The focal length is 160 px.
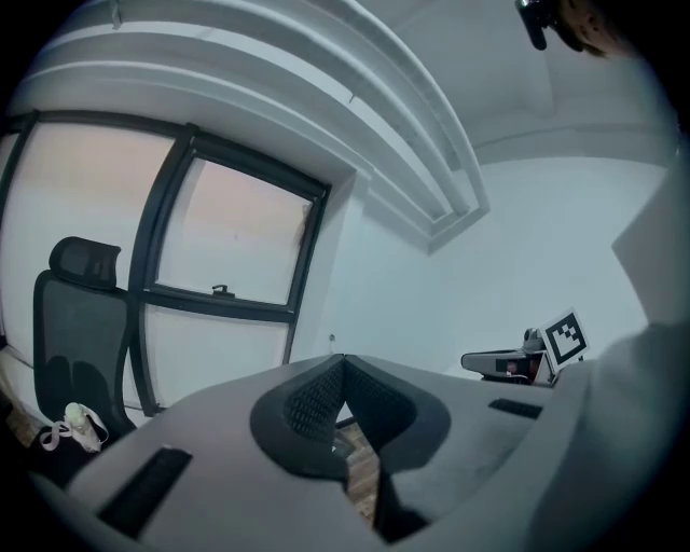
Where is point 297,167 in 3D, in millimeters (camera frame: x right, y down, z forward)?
(-295, -679, 890)

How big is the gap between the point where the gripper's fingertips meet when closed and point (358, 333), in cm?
96.6

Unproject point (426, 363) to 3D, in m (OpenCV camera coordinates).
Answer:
(0.720, 0.771, 1.242)

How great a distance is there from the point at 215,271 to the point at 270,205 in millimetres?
494

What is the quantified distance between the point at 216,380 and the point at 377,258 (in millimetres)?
1318

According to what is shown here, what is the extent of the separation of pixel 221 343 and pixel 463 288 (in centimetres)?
176.3

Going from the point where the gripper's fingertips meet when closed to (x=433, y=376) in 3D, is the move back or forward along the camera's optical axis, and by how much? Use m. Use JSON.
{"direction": "back", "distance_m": 0.037}

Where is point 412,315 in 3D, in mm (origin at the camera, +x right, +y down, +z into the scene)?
(613, 355, 1384)

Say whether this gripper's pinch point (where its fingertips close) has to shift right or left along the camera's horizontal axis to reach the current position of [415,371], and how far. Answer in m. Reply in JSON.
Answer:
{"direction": "right", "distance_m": 0.033}

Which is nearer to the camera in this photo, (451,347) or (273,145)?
(273,145)

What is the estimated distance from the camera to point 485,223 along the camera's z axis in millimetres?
1084

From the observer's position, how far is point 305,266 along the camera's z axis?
3.313 feet

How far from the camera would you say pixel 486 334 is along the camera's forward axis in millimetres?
941

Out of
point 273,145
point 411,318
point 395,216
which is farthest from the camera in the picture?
point 411,318

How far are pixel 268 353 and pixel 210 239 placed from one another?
0.782 m

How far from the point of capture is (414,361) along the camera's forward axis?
52.40 inches

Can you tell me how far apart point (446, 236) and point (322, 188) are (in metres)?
1.172

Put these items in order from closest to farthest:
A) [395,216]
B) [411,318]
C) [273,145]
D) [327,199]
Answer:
[273,145], [327,199], [395,216], [411,318]

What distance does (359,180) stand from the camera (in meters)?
0.840

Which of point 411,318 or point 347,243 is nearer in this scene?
point 347,243

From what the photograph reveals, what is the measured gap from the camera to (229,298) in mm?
800

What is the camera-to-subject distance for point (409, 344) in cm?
140.4

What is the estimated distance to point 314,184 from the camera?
3.153 ft

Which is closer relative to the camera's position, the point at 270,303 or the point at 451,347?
the point at 270,303

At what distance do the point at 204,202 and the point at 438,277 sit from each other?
178.4cm

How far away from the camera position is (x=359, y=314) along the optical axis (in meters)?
1.004

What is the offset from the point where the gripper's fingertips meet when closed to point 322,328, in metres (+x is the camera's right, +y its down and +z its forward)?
(-0.116, 0.212, 0.692)
